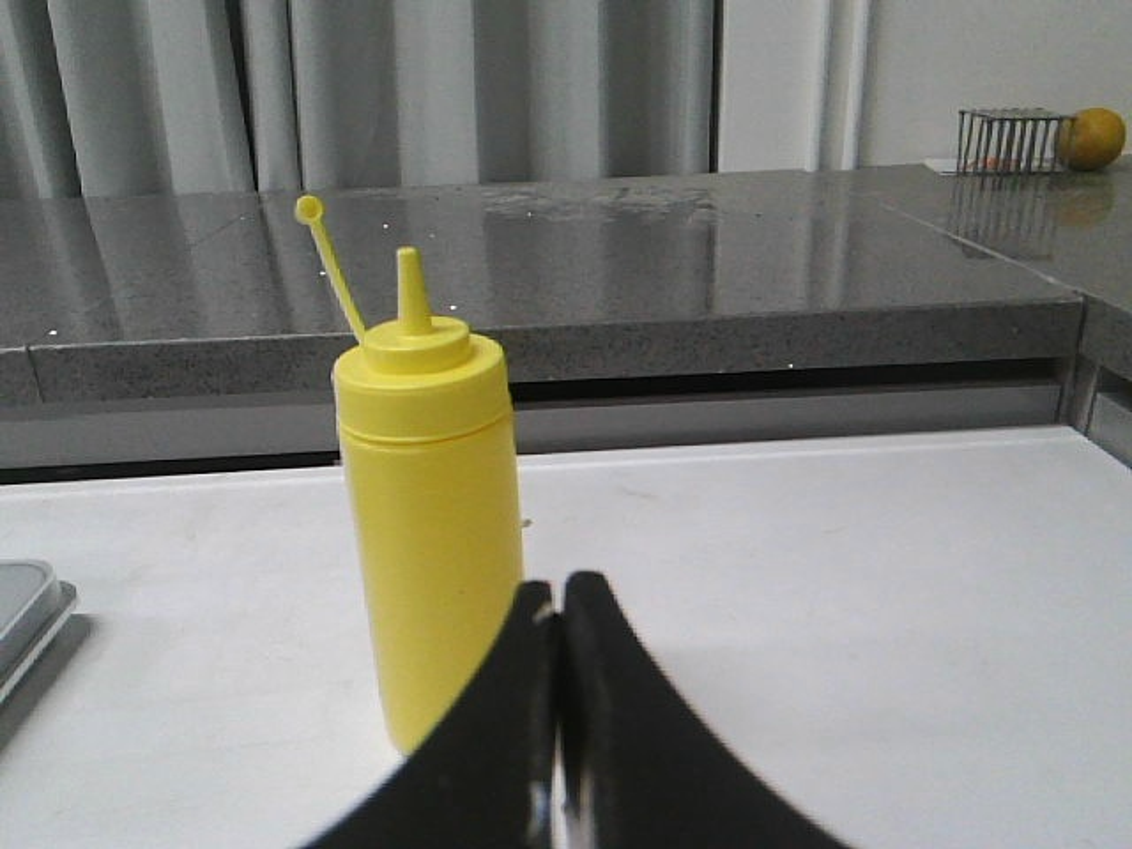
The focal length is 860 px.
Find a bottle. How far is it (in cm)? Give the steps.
Location: (421, 398)
Endpoints: (349, 490), (516, 468)
Apparent size = sqrt((516 - 349)^2 + (490 - 468)^2) = 168 px
Physical size ≈ 5.7 cm
Distance from the camera = focal length * physical size / apparent size = 860 * 5.7 / 168 = 29.2 cm
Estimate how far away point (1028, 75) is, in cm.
109.2
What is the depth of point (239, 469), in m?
0.596
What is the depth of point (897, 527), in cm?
48.0
